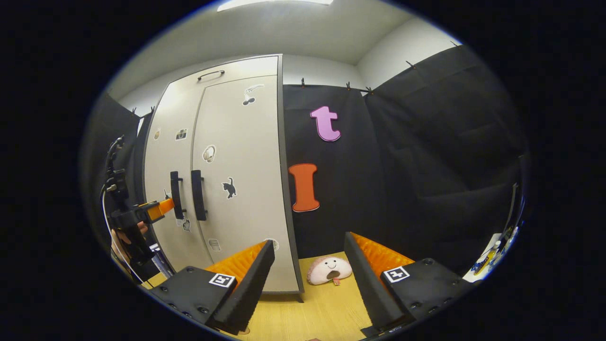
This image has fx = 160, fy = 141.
Input: Give the 3D distance separating the point at <372, 99> and the point at <339, 70>. In centimeters, please. Format: JSON
Output: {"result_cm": 104.3}
Input: Give the 3D distance separating the point at <208, 201> and the point at <381, 192>. In centimeters, please. Format: JSON
Output: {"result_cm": 101.7}
Input: Give the 3D distance separating the point at <351, 78> and the point at <373, 209>. In centimeters, please. Format: JSON
Output: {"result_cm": 178.7}
Input: Estimate depth: the point at <381, 192>. In centimeters, please. Format: JSON
Output: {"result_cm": 95.3}
Input: Range to the point at <313, 184> in centimeters? Format: JSON
Output: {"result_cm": 93.4}
Input: How far does the camera sit from the point at <339, 70> in centimeters? Format: JSON
Output: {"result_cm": 151.2}
Input: How far into the scene is the point at <351, 78>, counting from the camera in centimeters? Format: JSON
Output: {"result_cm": 152.5}
